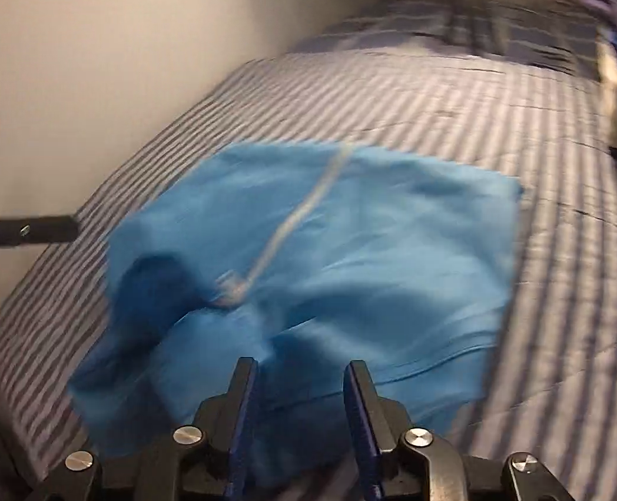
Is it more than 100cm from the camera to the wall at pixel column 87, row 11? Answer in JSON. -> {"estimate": false}
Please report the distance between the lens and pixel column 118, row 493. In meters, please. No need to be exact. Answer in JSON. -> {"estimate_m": 0.06}
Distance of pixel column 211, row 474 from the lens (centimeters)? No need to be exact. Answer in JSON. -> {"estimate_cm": 7}
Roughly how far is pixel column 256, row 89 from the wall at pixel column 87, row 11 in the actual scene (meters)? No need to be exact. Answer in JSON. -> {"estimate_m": 0.36}
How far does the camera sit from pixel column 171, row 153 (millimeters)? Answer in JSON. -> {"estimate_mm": 576}
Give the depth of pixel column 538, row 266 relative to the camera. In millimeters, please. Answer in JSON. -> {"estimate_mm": 272}
